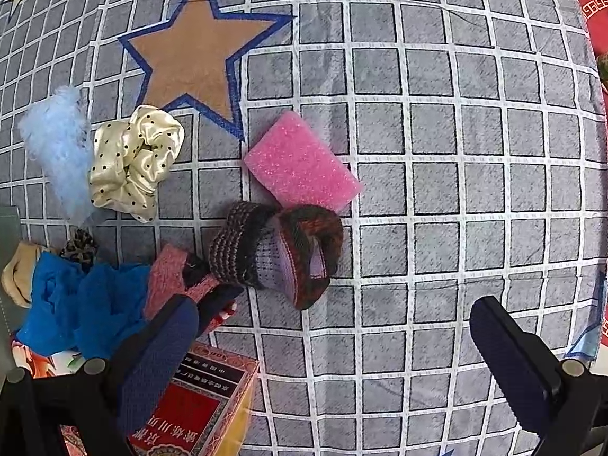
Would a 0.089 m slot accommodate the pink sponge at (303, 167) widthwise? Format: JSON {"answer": true}
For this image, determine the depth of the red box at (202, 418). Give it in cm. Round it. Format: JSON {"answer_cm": 15}
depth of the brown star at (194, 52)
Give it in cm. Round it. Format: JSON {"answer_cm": 22}
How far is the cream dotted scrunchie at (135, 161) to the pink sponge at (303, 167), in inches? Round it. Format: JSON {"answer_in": 5}
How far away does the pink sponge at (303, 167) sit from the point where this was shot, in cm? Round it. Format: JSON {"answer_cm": 21}
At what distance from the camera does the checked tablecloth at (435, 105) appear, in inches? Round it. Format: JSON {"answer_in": 9}
